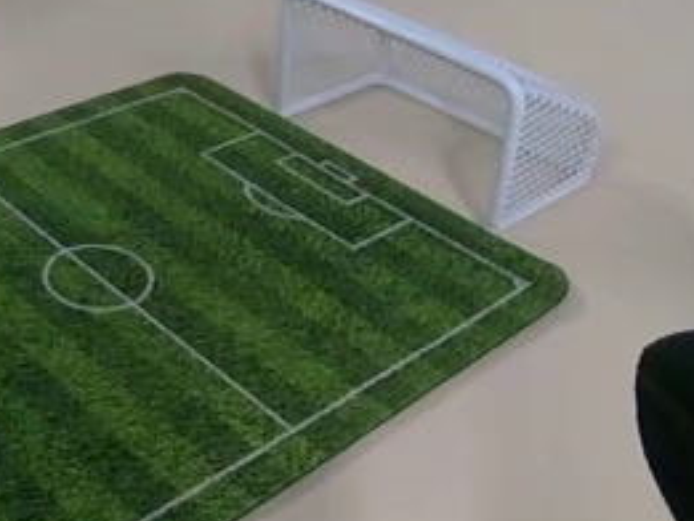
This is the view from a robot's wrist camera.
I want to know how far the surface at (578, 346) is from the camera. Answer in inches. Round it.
About 12in.
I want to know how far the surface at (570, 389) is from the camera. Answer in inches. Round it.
About 12in.
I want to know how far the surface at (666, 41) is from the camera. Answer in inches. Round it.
About 20in.
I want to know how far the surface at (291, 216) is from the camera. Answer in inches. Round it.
About 14in.
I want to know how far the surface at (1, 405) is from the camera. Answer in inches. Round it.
About 10in.
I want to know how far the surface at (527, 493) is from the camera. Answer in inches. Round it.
About 10in.
